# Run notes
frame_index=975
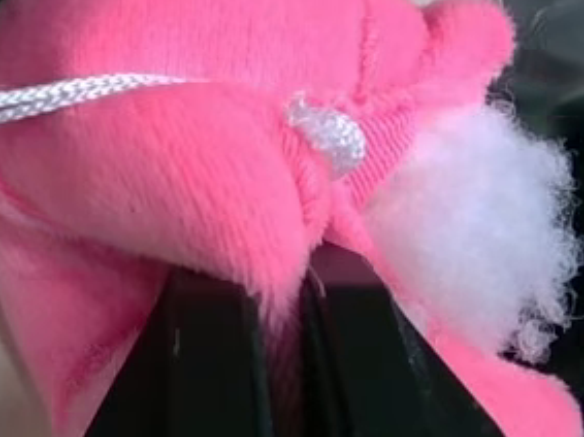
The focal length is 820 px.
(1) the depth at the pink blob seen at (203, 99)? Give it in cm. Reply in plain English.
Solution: The estimated depth of the pink blob seen at (203, 99) from the camera is 8 cm.
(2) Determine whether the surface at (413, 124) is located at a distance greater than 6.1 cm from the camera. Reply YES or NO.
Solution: YES.
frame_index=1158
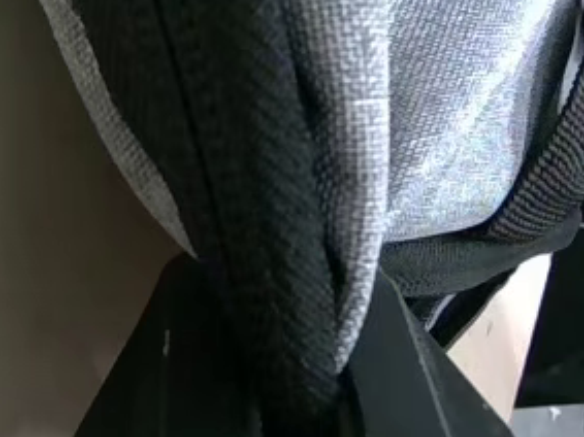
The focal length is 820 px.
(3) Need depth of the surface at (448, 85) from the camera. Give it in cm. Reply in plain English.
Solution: The z-distance from the camera to the surface at (448, 85) is 11 cm.
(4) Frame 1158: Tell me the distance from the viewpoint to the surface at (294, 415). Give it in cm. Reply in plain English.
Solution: The camera is separated from the surface at (294, 415) by 7 cm.
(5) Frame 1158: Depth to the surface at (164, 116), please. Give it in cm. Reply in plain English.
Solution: Looking through the camera, the surface at (164, 116) is about 6 cm away.
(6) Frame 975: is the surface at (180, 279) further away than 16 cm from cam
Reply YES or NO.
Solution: NO.
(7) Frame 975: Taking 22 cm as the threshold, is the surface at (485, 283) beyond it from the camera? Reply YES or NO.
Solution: NO.
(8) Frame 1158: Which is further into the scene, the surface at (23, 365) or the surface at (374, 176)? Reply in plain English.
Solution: Of the surface at (23, 365) and the surface at (374, 176), the camera is farther from the surface at (23, 365).
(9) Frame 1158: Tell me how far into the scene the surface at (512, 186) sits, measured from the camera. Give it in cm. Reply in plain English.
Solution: The z-distance from the camera to the surface at (512, 186) is 14 cm.
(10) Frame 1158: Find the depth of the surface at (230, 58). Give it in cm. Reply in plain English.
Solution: The z-distance from the camera to the surface at (230, 58) is 6 cm.
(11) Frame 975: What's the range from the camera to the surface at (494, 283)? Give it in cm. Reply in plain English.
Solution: From where the picture was taken, the surface at (494, 283) is about 11 cm away.
